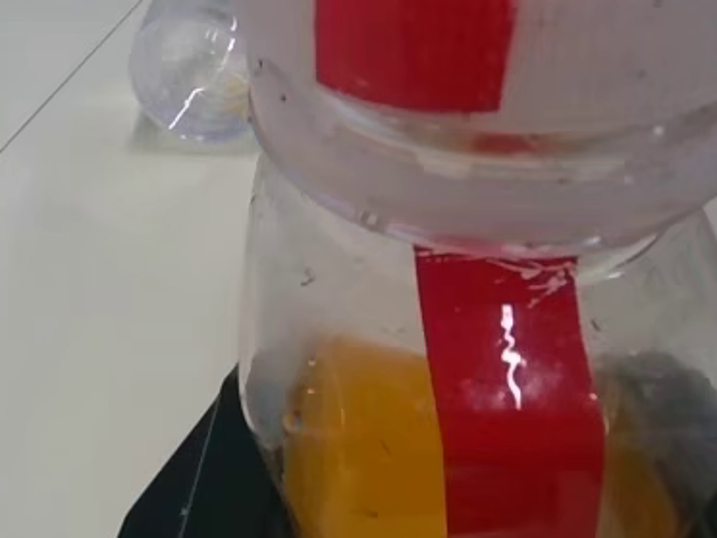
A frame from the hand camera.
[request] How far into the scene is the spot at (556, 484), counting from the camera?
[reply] 2.3 inches.
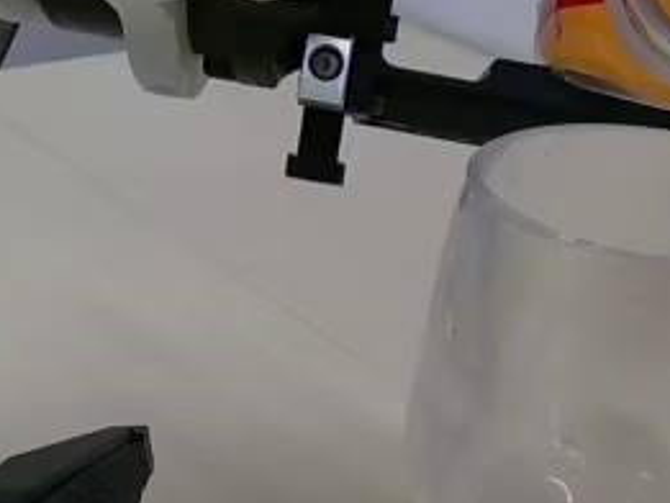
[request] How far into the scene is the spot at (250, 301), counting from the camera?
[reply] 18.6 inches.
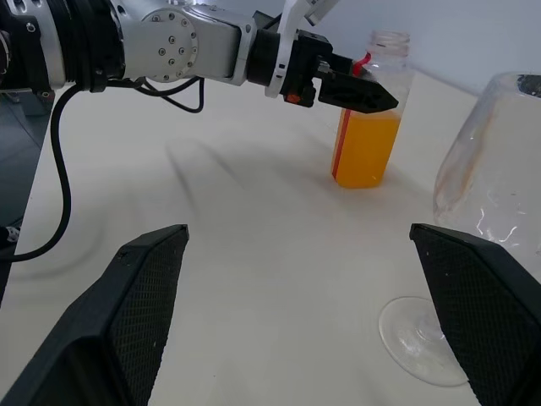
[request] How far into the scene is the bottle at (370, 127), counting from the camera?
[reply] 12.9 inches.
